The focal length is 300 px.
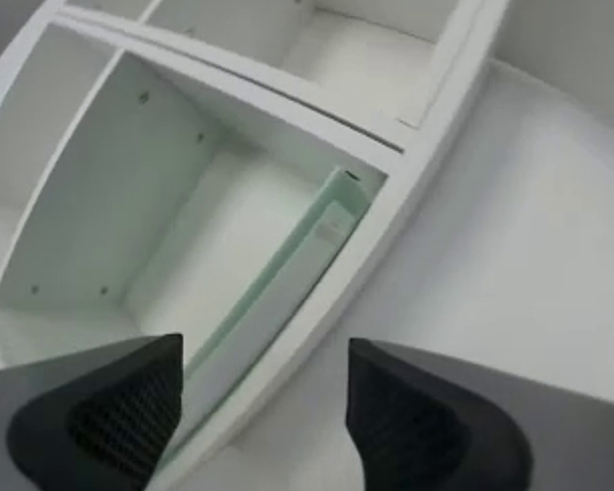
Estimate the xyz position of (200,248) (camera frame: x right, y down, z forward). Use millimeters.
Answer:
(-174, 8, 481)

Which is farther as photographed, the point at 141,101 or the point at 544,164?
the point at 544,164

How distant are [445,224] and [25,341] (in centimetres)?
57.4

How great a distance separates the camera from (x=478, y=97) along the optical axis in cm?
38.9

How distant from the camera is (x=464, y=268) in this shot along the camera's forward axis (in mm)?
383

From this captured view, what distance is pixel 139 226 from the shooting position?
0.440 m

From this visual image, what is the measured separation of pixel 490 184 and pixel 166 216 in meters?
0.497

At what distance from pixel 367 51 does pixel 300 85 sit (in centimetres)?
32.9

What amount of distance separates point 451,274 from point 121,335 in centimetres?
51.2

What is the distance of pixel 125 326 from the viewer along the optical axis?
1.566 feet

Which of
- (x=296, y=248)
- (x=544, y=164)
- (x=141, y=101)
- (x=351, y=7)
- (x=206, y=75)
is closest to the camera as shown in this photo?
(x=296, y=248)

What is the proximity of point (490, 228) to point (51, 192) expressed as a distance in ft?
1.808

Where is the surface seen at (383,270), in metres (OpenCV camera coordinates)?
(0.102, 0.034, 0.408)

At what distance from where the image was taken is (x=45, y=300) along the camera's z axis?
0.360 metres

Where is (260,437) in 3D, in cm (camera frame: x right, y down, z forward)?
(-6.3, 29.1, 42.6)

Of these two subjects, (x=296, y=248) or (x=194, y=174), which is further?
(x=194, y=174)

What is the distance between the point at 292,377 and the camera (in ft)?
1.391

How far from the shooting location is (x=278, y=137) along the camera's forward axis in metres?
0.276

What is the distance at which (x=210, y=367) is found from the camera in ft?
0.534

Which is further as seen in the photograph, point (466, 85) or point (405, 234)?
point (405, 234)

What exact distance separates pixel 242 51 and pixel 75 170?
0.295 meters

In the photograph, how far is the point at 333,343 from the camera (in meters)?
0.416

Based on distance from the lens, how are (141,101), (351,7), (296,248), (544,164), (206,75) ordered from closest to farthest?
(296,248) < (206,75) < (141,101) < (544,164) < (351,7)
